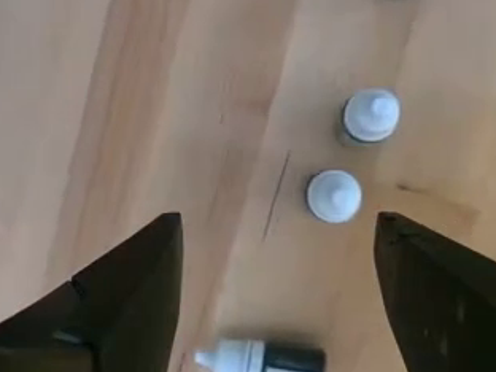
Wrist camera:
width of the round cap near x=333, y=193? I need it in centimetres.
1.8 centimetres
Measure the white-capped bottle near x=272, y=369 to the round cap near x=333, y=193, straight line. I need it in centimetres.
7.2 centimetres
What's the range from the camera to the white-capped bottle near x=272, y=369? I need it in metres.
0.187 metres
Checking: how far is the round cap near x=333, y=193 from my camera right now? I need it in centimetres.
16.5 centimetres
